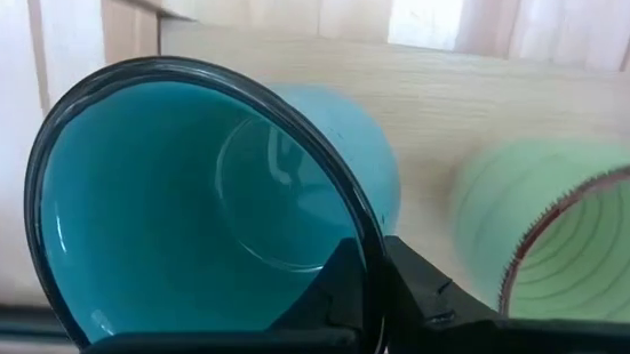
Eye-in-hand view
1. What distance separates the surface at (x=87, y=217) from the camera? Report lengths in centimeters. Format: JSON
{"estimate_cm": 12.5}
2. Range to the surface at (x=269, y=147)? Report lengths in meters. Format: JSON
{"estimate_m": 0.168}
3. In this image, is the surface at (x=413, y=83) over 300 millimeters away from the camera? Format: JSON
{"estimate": false}
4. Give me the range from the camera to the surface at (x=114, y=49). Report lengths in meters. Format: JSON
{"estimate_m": 0.242}
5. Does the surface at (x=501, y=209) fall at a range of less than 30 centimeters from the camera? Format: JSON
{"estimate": true}
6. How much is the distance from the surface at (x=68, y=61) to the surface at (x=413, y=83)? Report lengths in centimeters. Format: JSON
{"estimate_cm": 21.7}
